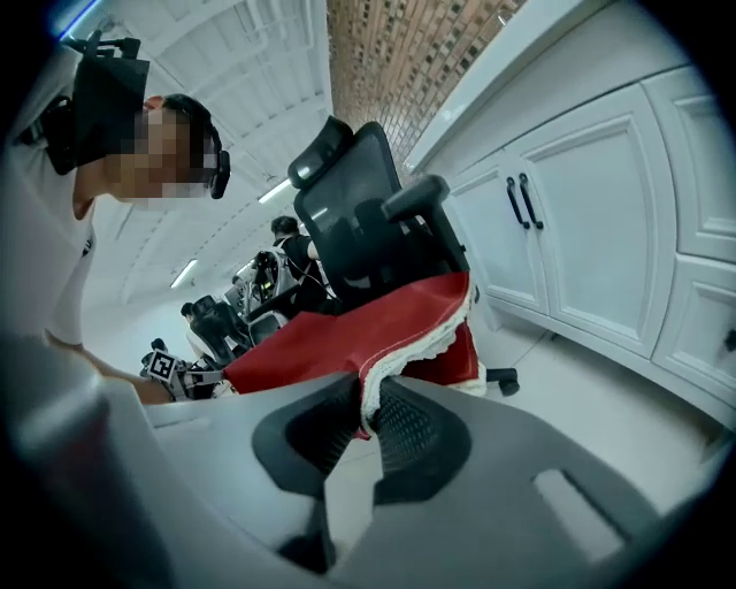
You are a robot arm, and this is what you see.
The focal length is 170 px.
Operator: Estimate how far pixel (496,158) lies from pixel (340,227) in the physical scene. Roughly is fine.
Robot: approx. 54 centimeters
Operator: What's the spatial distance between pixel (280,140) and pixel (229,320)? Roughly is fine.
Robot: approx. 278 centimeters
Operator: depth check: pixel (386,185) vs pixel (340,227), which is farther
Robot: pixel (340,227)
Operator: Say how far pixel (386,185) is from pixel (339,146). Roughly is fine.
Robot: approx. 27 centimeters
Operator: How far back is pixel (280,140) relative to pixel (229,320), as seen by the camera? Roughly is fine.
Robot: approx. 48 centimeters
